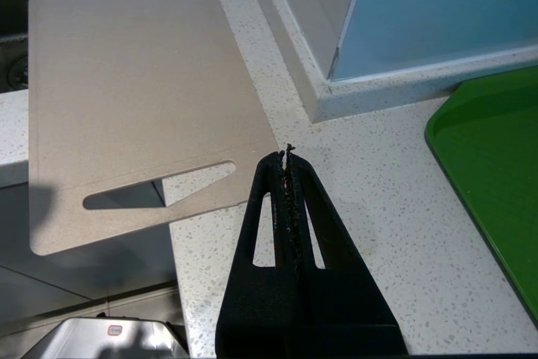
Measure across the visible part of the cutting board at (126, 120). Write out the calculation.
True size ≈ 26.2 cm
Opposite edges: (29, 121), (267, 120)
Size in the image = √((267 − 29)² + (121 − 120)²) = 238 px
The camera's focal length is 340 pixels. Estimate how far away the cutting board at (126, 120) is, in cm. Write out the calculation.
Distance = focal length × true size ÷ size in the image = 340 × 26.2 ÷ 238 = 37.4 cm
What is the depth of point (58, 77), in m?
0.396
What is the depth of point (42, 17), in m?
0.452
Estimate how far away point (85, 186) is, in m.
0.326
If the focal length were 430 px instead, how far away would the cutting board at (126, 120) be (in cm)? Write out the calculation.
Distance = focal length × true size ÷ size in the image = 430 × 26.2 ÷ 238 = 47.3 cm
